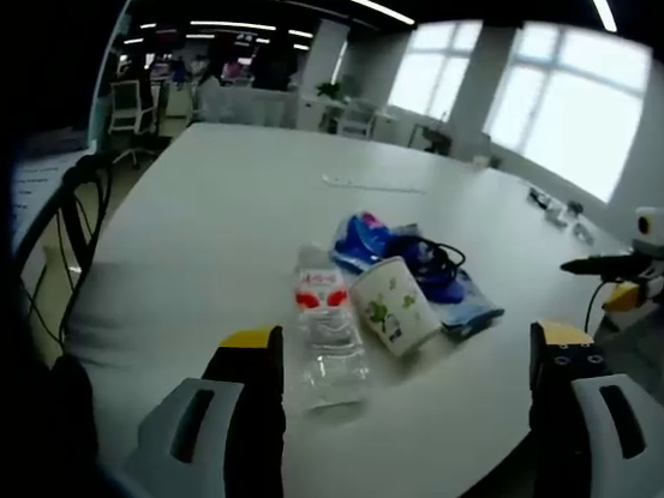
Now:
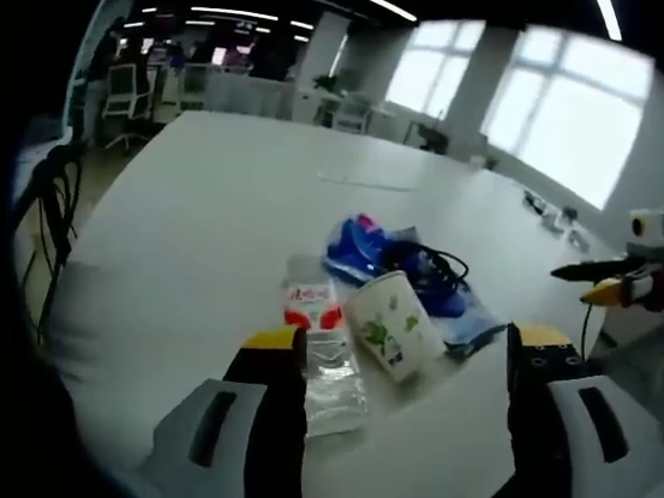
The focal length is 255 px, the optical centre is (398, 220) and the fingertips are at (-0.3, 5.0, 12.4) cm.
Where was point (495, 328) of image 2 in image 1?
[491, 312]
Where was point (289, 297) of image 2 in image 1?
[300, 280]
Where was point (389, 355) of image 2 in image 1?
[389, 332]
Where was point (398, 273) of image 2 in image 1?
[396, 258]
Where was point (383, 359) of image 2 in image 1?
[384, 336]
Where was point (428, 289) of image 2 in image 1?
[427, 277]
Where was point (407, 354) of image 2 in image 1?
[406, 330]
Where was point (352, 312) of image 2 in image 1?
[356, 294]
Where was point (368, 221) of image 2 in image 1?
[371, 218]
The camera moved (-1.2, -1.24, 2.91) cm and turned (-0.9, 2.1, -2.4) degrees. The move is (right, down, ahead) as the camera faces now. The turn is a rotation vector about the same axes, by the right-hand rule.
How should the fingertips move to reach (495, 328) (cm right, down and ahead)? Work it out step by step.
In image 1: (491, 312)
Lens distortion: too large to triangulate
Depth ≈ 27.4 cm
Right of the camera ≈ 11.7 cm
Down from the camera ≈ 13.1 cm
Offset = (right, down, depth) - fingertips = (11.7, 13.1, 27.4) - (-0.3, 5.0, 12.4) = (12.0, 8.1, 15.0) cm
Would the fingertips close on that exact spot? no
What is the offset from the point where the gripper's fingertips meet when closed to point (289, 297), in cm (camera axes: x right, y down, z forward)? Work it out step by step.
In image 1: (300, 280)
Lens distortion: too large to triangulate
Depth ≈ 17.9 cm
Right of the camera ≈ -8.5 cm
Down from the camera ≈ 6.0 cm
Offset = (right, down, depth) - fingertips = (-8.5, 6.0, 17.9) - (-0.3, 5.0, 12.4) = (-8.2, 1.0, 5.5) cm
Would the fingertips close on that exact spot? no
